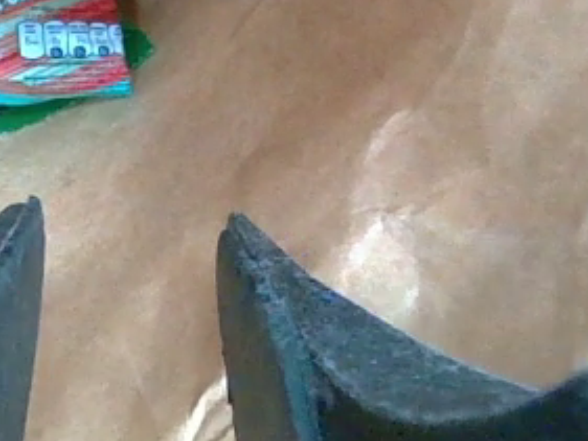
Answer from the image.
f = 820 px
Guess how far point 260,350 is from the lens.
3.9 inches, roughly.

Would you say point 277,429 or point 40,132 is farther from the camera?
Point 40,132 is farther.

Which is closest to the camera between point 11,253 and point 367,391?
Pretty sure it's point 367,391.

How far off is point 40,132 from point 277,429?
roughly 8.6 inches

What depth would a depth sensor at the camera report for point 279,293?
I'd say 4.1 inches.

